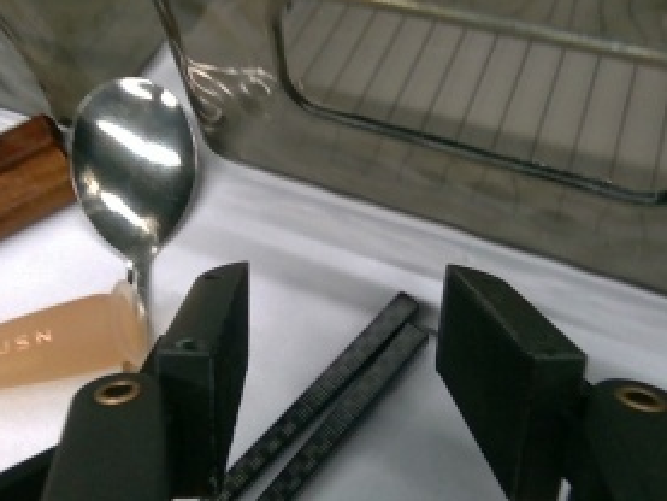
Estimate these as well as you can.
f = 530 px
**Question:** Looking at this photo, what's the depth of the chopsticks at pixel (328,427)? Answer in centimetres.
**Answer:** I'd estimate 11.4 cm.

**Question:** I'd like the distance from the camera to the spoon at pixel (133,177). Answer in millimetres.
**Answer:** Estimated at 142 mm.

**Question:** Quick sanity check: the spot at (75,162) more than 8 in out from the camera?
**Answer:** no

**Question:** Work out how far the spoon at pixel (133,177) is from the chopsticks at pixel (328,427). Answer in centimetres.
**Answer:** Roughly 8.5 cm in a straight line.

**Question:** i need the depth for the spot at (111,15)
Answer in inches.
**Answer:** That's 6.1 in.

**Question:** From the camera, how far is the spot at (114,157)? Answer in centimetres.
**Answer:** The camera is 14.2 cm from the spot at (114,157).

